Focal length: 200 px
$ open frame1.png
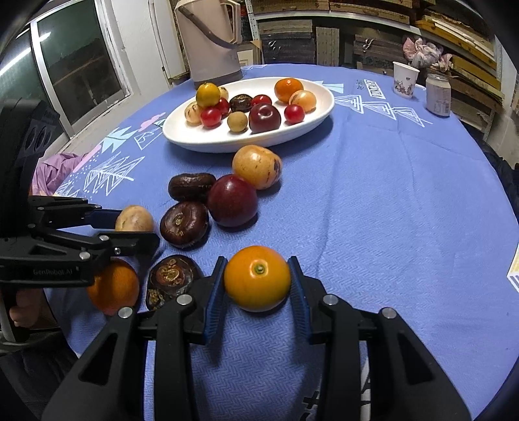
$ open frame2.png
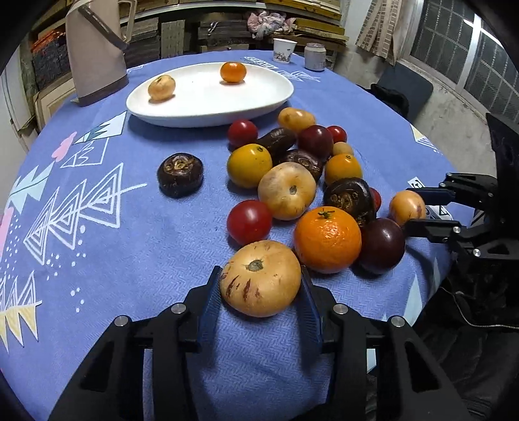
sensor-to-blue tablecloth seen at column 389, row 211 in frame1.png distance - 0.145 metres
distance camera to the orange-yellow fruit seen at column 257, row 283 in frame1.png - 0.095 metres
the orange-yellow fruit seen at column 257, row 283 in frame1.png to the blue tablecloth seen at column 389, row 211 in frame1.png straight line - 0.130 metres
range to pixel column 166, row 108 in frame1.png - 0.443 metres
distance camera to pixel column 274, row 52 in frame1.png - 1.104 metres
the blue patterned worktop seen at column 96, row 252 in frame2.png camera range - 0.122 metres
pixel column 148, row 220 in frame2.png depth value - 0.144 metres
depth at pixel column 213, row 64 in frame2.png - 0.307 metres
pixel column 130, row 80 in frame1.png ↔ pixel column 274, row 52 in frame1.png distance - 1.087 metres
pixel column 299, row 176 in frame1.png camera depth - 0.188 metres
